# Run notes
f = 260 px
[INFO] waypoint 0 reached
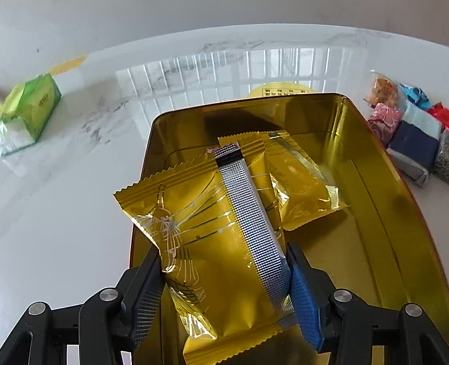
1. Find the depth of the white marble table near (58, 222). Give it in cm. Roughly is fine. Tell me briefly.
The camera is 21 centimeters from the white marble table near (58, 222).
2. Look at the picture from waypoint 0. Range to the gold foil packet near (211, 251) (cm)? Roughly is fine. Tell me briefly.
Looks like 10 centimeters.
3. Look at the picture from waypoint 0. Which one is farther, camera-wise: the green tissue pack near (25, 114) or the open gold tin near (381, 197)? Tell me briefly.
The more distant is the green tissue pack.
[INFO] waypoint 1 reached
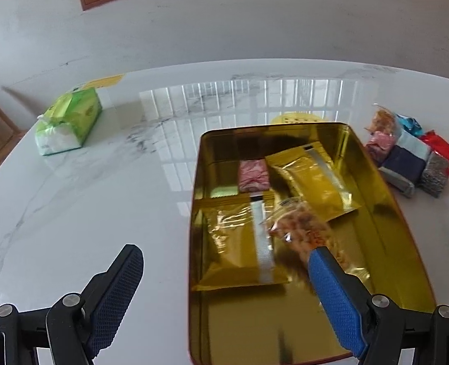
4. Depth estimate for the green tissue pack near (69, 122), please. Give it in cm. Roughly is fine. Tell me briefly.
Looks like 35 centimeters.
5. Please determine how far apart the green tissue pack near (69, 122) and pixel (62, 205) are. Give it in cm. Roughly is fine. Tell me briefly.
Roughly 15 centimeters.
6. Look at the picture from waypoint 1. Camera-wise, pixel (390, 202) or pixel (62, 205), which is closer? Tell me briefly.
Pixel (390, 202) is nearer the lens.
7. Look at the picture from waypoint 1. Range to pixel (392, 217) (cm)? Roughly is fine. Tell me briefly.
Approximately 19 centimeters.
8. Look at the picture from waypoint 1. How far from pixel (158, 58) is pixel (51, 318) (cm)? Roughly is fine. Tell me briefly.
I'd say 121 centimeters.
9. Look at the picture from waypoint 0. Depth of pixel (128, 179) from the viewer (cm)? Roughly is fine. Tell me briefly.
Roughly 24 centimeters.
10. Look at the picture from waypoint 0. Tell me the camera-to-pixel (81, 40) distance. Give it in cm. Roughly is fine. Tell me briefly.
90 centimeters, roughly.
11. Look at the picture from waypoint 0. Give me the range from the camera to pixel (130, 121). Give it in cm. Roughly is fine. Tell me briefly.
It's 29 centimeters away.
